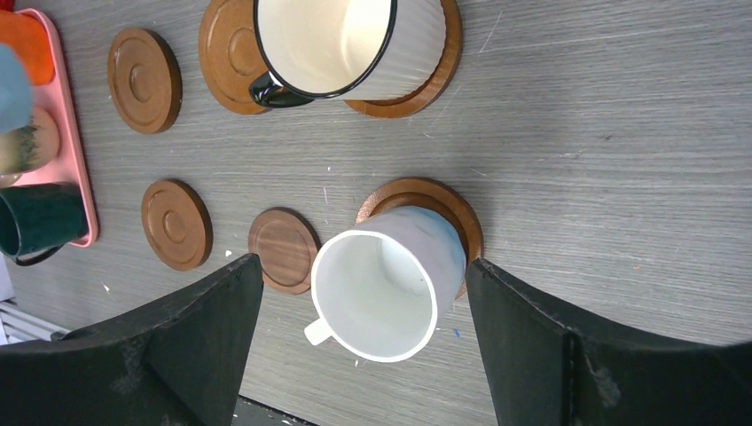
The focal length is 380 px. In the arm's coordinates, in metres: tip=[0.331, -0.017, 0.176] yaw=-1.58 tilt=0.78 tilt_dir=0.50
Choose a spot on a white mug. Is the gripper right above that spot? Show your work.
White mug: pixel (387, 274)
Where the gripper would land: (457, 201)
Gap right in the image ≈ -0.057 m
Gap up in the image ≈ -0.069 m
Image right, in the arm's axes = (cos(yaw), sin(yaw)) = (cos(-1.58), sin(-1.58)) = (-0.009, -1.000)
Image up, in the arm's axes = (-sin(yaw), cos(yaw)) = (1.000, -0.009)
Move = gap right × image right + gap up × image up = -0.057 × (-0.009, -1.000) + (-0.069) × (1.000, -0.009) = (-0.068, 0.058) m
Target = tip + move = (0.331, -0.017) + (-0.068, 0.058) = (0.263, 0.041) m
Distance to move = √((-0.068)² + 0.058²) = 0.089 m
Lined up (within 0.02 m)? 0.089 ≥ 0.02, so no
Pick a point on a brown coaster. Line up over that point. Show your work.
Brown coaster: pixel (144, 80)
Where the gripper would land: (457, 201)
Gap right in the image ≈ -0.342 m
Gap up in the image ≈ 0.108 m
Image right, in the arm's axes = (cos(yaw), sin(yaw)) = (cos(-1.58), sin(-1.58)) = (-0.009, -1.000)
Image up, in the arm's axes = (-sin(yaw), cos(yaw)) = (1.000, -0.009)
Move = gap right × image right + gap up × image up = -0.342 × (-0.009, -1.000) + 0.108 × (1.000, -0.009) = (0.111, 0.341) m
Target = tip + move = (0.331, -0.017) + (0.111, 0.341) = (0.442, 0.324) m
Distance to move = √(0.111² + 0.341²) = 0.359 m
Lined up before the move (within 0.02 m)? 0.359 ≥ 0.02, so no
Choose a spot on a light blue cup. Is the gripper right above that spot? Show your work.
Light blue cup: pixel (17, 99)
Where the gripper would land: (457, 201)
Gap right in the image ≈ -0.282 m
Gap up in the image ≈ 0.074 m
Image right, in the arm's axes = (cos(yaw), sin(yaw)) = (cos(-1.58), sin(-1.58)) = (-0.009, -1.000)
Image up, in the arm's axes = (-sin(yaw), cos(yaw)) = (1.000, -0.009)
Move = gap right × image right + gap up × image up = -0.282 × (-0.009, -1.000) + 0.074 × (1.000, -0.009) = (0.077, 0.281) m
Target = tip + move = (0.331, -0.017) + (0.077, 0.281) = (0.408, 0.264) m
Distance to move = √(0.077² + 0.281²) = 0.291 m
Lined up (within 0.02 m)? 0.291 ≥ 0.02, so no
